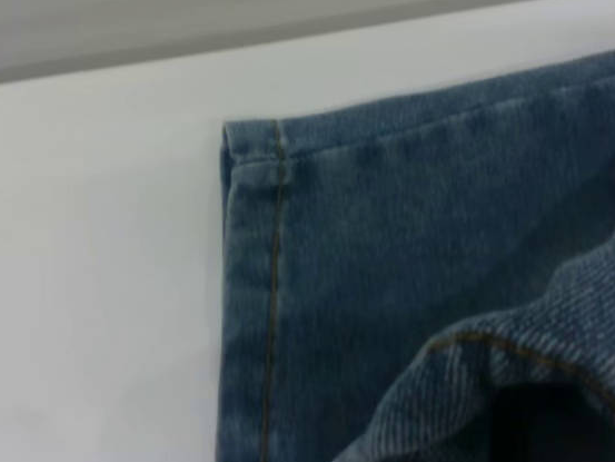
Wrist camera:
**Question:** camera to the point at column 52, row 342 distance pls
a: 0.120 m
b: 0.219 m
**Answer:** b

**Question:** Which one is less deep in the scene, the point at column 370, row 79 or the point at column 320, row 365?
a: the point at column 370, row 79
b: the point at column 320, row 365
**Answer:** b

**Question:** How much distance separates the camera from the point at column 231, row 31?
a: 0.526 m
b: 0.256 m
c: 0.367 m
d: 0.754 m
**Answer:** b

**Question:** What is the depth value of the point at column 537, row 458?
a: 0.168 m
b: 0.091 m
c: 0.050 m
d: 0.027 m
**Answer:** b

